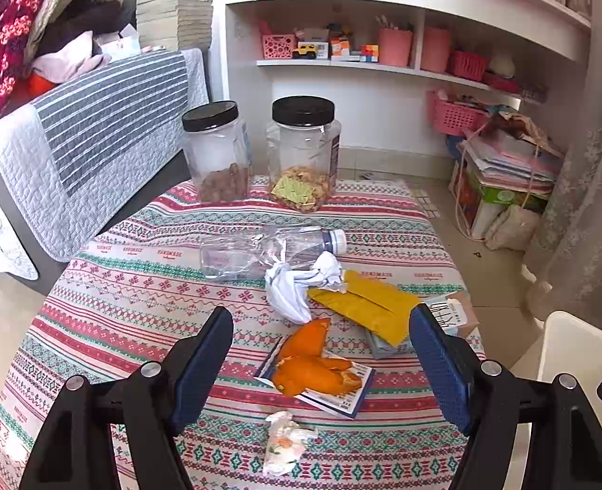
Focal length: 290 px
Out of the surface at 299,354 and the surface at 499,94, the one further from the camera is the surface at 499,94.
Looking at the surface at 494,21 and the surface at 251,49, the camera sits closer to the surface at 494,21.
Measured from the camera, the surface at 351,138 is 106.1cm away.
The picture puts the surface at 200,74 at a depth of 77.6cm.
